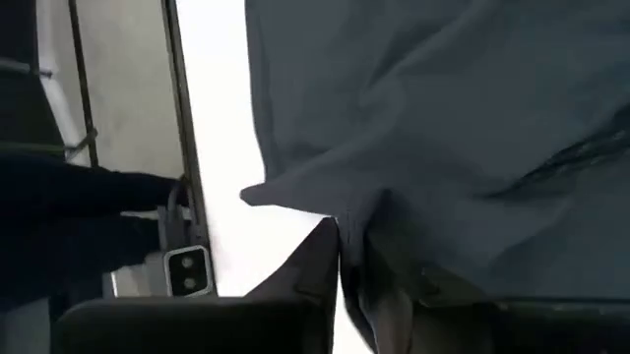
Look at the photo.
(1) How far do I need to slide sideways to line up with the dark fabric at pixel <423, 97>, in mm?
Solution: Right 56 mm
(2) For the dark fabric at pixel <423, 97>, give the up-or-down offset from the gripper's boresight in the wrist image. Measure in mm.
Solution: Up 33 mm
(3) How much approach distance remains between the fingertips and the dark fabric at pixel <423, 97>, in mm?
Solution: 107 mm
